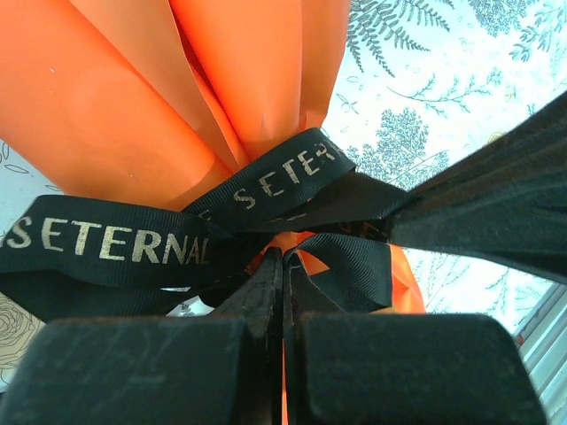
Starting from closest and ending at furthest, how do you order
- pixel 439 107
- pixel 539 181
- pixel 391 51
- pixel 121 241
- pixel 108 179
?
pixel 539 181, pixel 121 241, pixel 108 179, pixel 391 51, pixel 439 107

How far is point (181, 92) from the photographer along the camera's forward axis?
4.65 inches

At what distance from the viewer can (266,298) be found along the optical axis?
0.301ft

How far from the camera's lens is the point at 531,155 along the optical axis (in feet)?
0.265

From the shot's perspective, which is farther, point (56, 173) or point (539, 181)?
point (56, 173)

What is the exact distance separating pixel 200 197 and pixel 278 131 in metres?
0.042

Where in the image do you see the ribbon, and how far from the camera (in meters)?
(114, 238), 0.103 meters

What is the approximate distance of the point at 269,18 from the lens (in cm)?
11.9

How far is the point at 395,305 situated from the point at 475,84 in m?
0.215

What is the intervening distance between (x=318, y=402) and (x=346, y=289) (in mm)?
122

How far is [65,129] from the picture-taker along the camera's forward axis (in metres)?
0.115

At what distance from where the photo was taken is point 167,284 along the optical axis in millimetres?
112

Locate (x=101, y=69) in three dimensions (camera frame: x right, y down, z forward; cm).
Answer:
(-5.9, -4.7, 11.3)

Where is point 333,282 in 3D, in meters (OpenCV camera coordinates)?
(0.023, 0.030, 0.149)

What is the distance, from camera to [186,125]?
129mm

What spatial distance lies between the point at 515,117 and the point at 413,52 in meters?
0.126

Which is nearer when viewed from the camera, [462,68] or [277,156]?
[277,156]

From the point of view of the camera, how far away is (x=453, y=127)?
278mm
